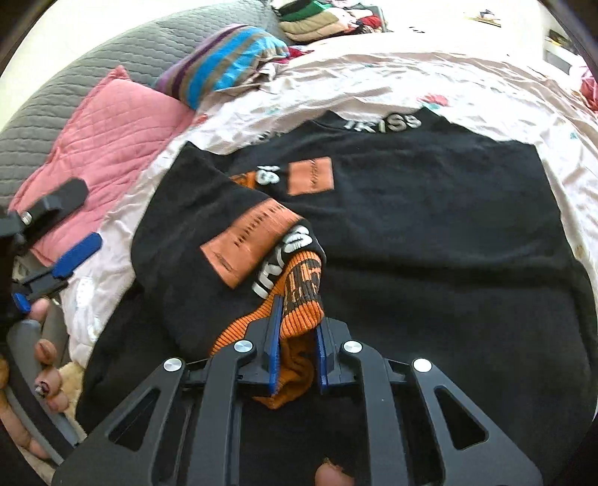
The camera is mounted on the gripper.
point (338, 221) range from camera: 6.7 inches
point (195, 331)–point (338, 221) distance: 5.0 inches
depth reading for point (195, 331): 5.2 inches
point (219, 71) vs point (303, 263) depth delta: 17.2 inches
